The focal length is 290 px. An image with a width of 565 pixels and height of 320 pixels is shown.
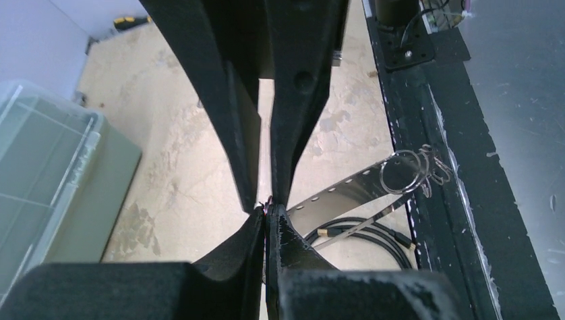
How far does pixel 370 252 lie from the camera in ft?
1.140

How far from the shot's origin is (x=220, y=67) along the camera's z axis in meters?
0.106

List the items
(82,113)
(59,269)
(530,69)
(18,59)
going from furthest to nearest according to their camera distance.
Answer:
(18,59) > (82,113) > (530,69) > (59,269)

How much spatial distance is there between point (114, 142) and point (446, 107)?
0.509 metres

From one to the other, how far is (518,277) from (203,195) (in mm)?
412

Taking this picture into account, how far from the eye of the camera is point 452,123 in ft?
1.216

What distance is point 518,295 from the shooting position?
27.9cm

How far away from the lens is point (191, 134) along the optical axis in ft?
1.736

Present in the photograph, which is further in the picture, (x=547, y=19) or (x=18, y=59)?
(x=18, y=59)

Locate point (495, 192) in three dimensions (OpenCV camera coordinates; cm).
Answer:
(24.2, 3.6, 32.2)

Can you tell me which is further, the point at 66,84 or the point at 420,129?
the point at 66,84

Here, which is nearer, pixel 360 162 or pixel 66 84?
pixel 360 162

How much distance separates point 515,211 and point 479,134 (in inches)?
3.94

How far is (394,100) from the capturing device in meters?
0.417

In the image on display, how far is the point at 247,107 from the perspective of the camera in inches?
5.20

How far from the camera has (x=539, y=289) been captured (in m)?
0.276

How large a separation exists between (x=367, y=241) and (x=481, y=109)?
0.731 ft

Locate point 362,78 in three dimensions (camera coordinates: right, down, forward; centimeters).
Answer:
(12.6, -12.8, 45.5)

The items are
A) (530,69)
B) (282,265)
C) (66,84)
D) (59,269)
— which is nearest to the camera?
(59,269)

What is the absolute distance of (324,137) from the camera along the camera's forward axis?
434 mm

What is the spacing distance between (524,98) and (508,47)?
3.25 inches

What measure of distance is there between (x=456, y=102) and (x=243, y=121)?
36.0cm

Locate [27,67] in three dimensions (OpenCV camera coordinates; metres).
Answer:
(-0.586, -0.213, 0.668)
